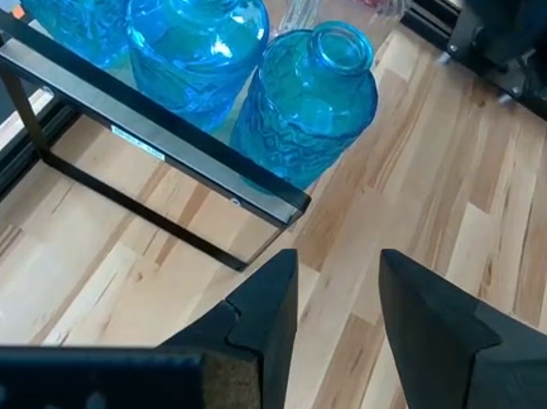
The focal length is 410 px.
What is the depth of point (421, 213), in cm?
47.4
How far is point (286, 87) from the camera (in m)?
0.186
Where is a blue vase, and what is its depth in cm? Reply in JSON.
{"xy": [311, 100], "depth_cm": 18.5}
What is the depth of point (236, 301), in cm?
7.4
